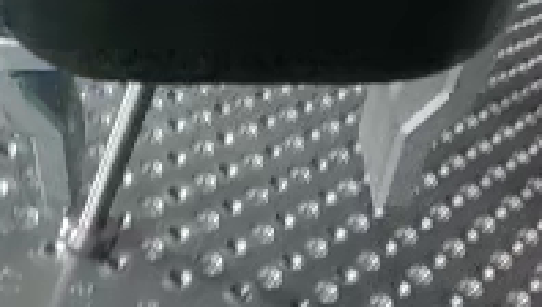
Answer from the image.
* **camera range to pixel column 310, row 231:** 30.0 centimetres
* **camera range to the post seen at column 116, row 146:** 23.0 centimetres
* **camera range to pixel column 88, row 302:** 23.1 centimetres
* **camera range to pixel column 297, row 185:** 31.8 centimetres
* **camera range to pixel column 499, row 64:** 49.3 centimetres
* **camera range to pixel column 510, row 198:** 37.6 centimetres
